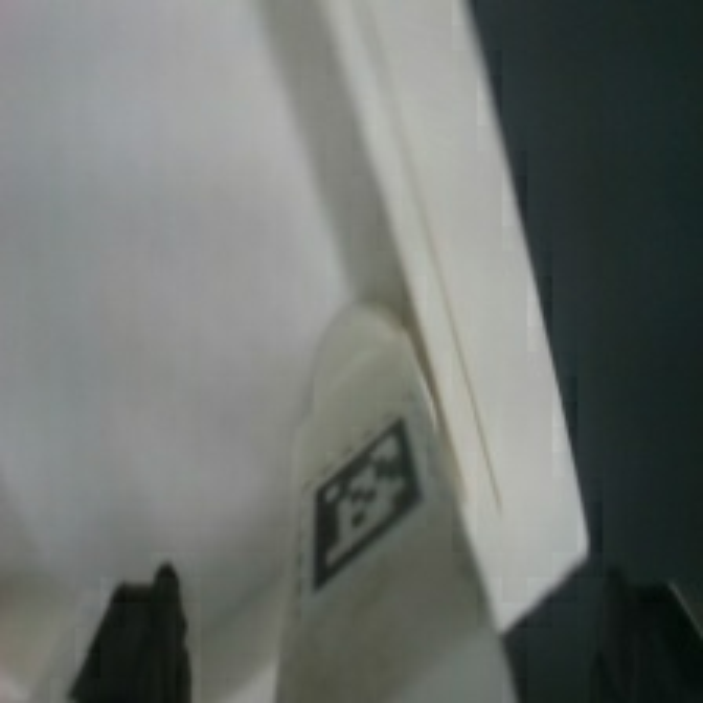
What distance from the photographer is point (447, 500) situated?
3.08 inches

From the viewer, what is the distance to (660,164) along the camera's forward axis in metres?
0.15

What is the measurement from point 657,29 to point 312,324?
113mm

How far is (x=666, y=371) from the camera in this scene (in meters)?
0.17

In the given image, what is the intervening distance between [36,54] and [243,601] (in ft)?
0.34

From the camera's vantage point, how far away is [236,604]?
15.9cm

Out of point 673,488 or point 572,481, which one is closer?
point 572,481

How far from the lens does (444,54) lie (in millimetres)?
113

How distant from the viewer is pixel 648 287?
6.29 inches

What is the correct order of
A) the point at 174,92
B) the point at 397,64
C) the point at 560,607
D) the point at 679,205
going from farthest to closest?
the point at 560,607 > the point at 679,205 > the point at 174,92 > the point at 397,64

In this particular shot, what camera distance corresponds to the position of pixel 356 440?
10.5 cm

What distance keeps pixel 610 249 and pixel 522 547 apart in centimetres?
6.2

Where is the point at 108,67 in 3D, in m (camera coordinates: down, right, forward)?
(-0.041, -0.065, 0.131)

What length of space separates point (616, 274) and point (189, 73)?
13.2 cm

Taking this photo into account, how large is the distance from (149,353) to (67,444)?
2.9 cm

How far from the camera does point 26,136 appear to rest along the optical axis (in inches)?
5.19

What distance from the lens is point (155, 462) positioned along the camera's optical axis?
0.493 feet

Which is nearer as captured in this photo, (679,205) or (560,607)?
(679,205)

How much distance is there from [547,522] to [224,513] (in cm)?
9.6

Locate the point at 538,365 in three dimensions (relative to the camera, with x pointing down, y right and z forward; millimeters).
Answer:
(3, 47, 129)

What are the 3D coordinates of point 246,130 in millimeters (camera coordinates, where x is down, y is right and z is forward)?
(-33, -30, 137)

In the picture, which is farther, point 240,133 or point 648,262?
point 648,262

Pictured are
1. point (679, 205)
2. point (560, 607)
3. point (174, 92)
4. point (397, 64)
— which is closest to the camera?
point (397, 64)
